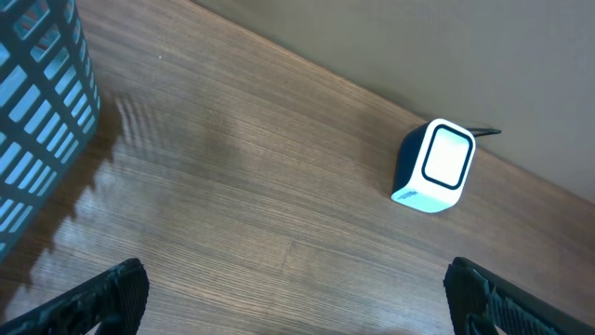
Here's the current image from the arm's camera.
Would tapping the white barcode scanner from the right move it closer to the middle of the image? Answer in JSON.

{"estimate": "yes"}

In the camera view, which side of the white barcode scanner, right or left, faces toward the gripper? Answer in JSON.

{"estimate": "left"}

